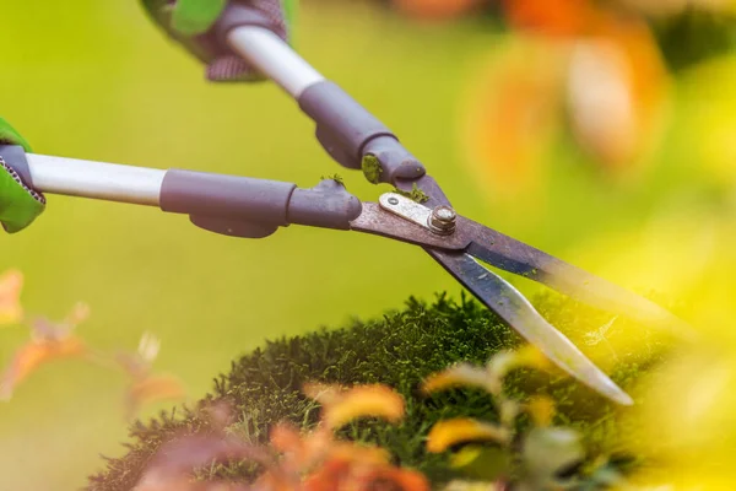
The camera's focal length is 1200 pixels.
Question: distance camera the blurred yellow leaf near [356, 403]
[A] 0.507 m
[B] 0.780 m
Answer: [B] 0.780 m

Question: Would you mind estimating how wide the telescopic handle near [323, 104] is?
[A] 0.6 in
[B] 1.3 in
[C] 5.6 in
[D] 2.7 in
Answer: [B] 1.3 in

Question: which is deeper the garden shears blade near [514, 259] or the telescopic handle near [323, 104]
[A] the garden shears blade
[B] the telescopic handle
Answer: [B] the telescopic handle

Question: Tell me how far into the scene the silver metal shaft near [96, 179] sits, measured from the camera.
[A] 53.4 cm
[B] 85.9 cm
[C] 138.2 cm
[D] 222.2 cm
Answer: [B] 85.9 cm

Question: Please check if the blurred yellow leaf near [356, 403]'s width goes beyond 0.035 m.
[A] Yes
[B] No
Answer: [B] No

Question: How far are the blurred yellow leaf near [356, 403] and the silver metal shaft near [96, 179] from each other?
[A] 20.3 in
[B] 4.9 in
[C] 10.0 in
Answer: [C] 10.0 in

